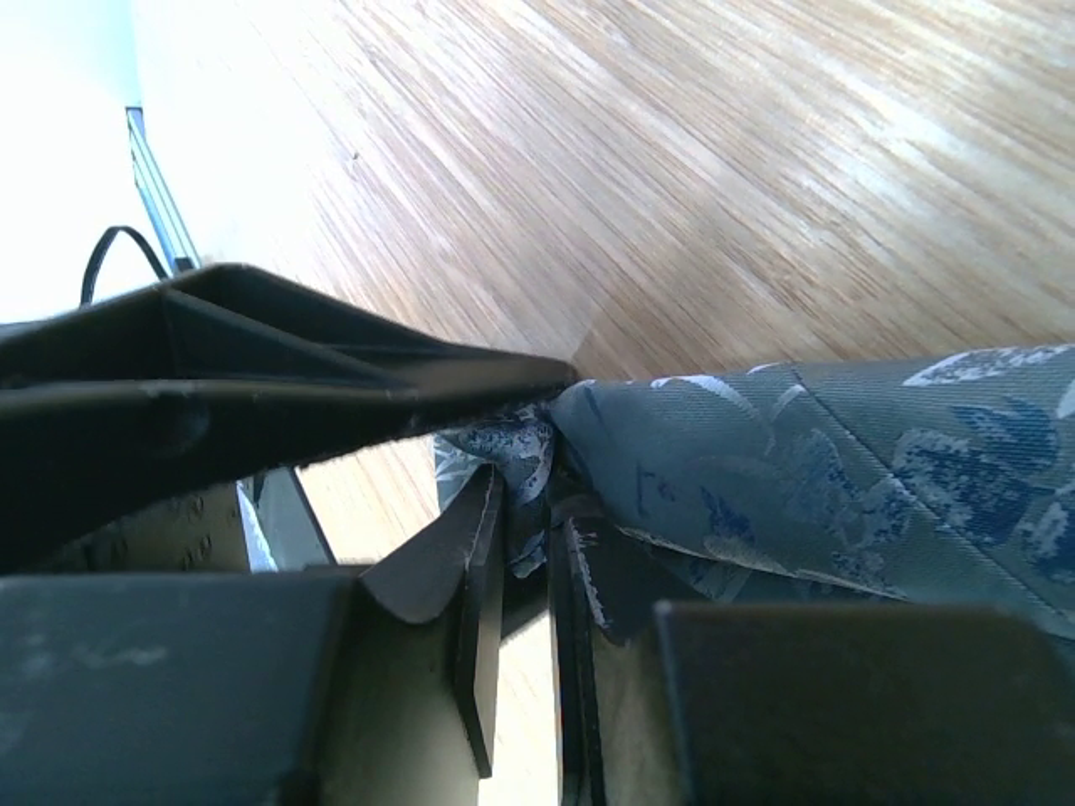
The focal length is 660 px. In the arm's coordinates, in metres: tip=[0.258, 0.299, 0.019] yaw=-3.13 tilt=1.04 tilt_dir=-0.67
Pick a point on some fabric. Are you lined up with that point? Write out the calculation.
Fabric: at (886, 479)
Where the gripper would land if lowered straight down: (564, 471)
Error right in the image: about 0.076 m
Error up in the image: about 0.028 m
Image right, in the arm's axes = (cos(yaw), sin(yaw)) = (cos(-3.13), sin(-3.13)) = (-1.000, -0.012)
Image up, in the arm's axes = (-sin(yaw), cos(yaw)) = (0.012, -1.000)
Move = error right * image right + error up * image up = 0.076 * (-1.000, -0.012) + 0.028 * (0.012, -1.000) = (-0.076, -0.029) m
Target = tip + move = (0.258, 0.299) + (-0.076, -0.029) = (0.182, 0.270) m
Distance to move = sqrt((-0.076)^2 + (-0.029)^2) = 0.081 m
Lined up (within 0.02 m)? 0.081 >= 0.02, so no
